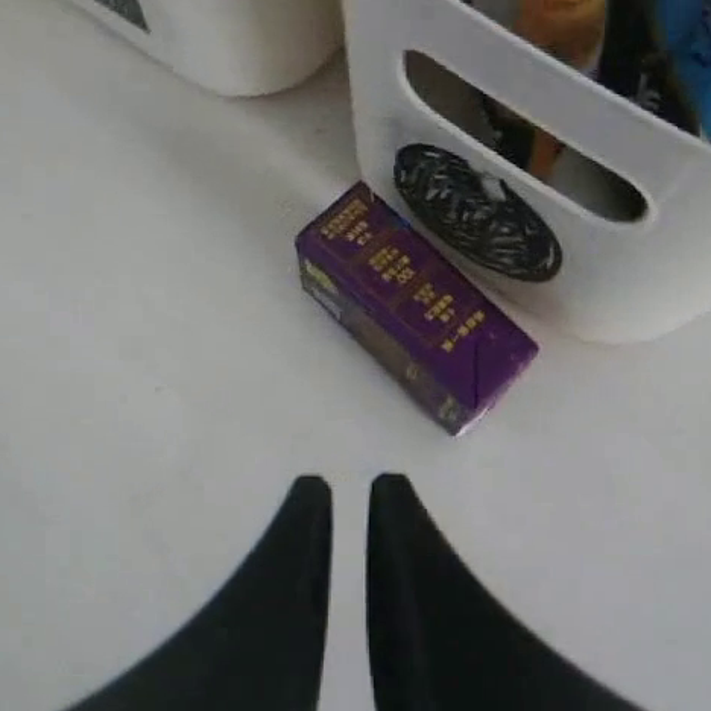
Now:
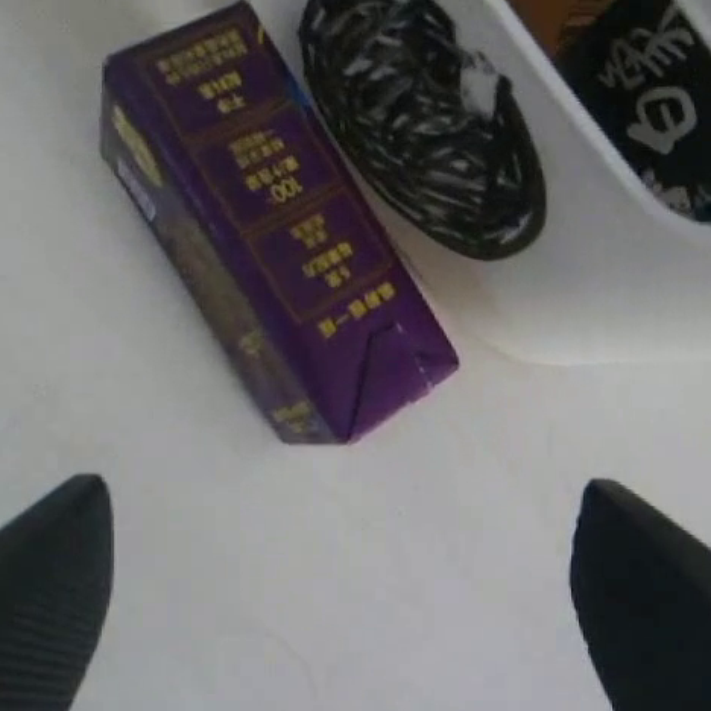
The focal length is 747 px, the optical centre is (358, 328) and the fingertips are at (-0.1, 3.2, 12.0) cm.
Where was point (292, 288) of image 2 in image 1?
[422, 329]
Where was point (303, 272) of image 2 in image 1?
[425, 318]
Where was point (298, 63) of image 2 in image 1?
[399, 201]
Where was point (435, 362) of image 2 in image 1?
[522, 351]
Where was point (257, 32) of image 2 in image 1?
[370, 195]
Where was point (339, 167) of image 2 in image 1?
[435, 253]
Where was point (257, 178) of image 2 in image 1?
[388, 274]
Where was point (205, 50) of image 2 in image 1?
[344, 215]
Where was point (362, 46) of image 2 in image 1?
[429, 183]
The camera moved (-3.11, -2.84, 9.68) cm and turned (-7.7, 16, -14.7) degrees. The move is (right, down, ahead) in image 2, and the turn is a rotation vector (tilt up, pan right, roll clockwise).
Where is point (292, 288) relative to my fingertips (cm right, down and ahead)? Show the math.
In image 1: (422, 329)
Lens distortion: small
With the camera's turn undone = (422, 329) rotated by (7.7, -16, 14.7) degrees = (224, 217)
Disparity in y = 217 - 288 = -71 px
Pixels from centre = 217 - 328 = -111 px
Depth = (focal length · move down - pixels from centre · move ahead) / disparity = (747 · (-2.84) - (-111) · 9.68) / (-71) = (-2121.48 - (-1074.48)) / (-71) = -1047 / (-71) = 14.7 cm
Right of the camera = (x - centre x) · depth / focal length = (292 - 358) · 14.7 / 747 = -1.3 cm
Down from the camera = (y - centre y) · depth / focal length = (288 - 328) · 14.7 / 747 = -0.8 cm
From the fingertips = (right, down, depth) - fingertips = (-1.3, -0.8, 14.7) - (-0.1, 3.2, 12.0) = (-1.2, -4.0, 2.7) cm
Between the fingers? no
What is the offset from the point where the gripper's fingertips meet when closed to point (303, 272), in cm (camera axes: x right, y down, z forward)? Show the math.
In image 1: (425, 318)
Lens distortion: small
With the camera's turn undone = (425, 318) rotated by (7.7, -16, 14.7) degrees = (230, 207)
Disparity in x = 230 - 303 = -73 px
Pixels from centre = 230 - 358 = -128 px
Depth = (focal length · move right - pixels from centre · move ahead) / disparity = (747 · (-3.11) - (-128) · 9.68) / (-73) = (-2323.17 - (-1239.04)) / (-73) = -1084.13 / (-73) = 14.9 cm
Right of the camera = (x - centre x) · depth / focal length = (303 - 358) · 14.9 / 747 = -1.1 cm
Down from the camera = (y - centre y) · depth / focal length = (272 - 328) · 14.9 / 747 = -1.1 cm
From the fingertips = (right, down, depth) - fingertips = (-1.1, -1.1, 14.9) - (-0.1, 3.2, 12.0) = (-1.0, -4.3, 2.9) cm
Between the fingers? no
